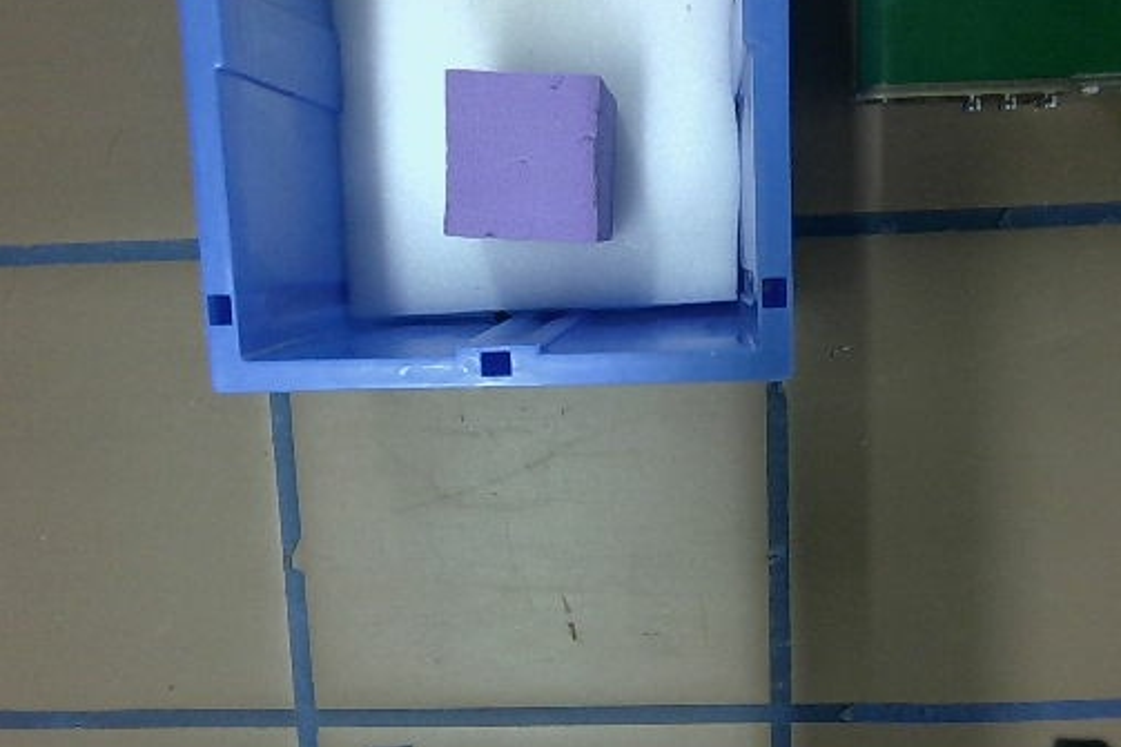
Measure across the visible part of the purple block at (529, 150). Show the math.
Real size ≈ 6.0 cm
Opposite edges: (528, 239), (531, 72)
Size in the image = √((531 − 528)² + (239 − 72)²) = 167 px
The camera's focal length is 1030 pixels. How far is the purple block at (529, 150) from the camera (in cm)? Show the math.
Distance from the camera = focal length × real size ÷ size in the image = 1030 × 6.0 ÷ 167 = 37.0 cm
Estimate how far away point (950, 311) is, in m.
0.472
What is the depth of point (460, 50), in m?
0.432
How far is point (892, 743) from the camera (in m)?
0.508
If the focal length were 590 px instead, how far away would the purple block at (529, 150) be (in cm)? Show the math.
Distance from the camera = focal length × real size ÷ size in the image = 590 × 6.0 ÷ 167 = 21.2 cm
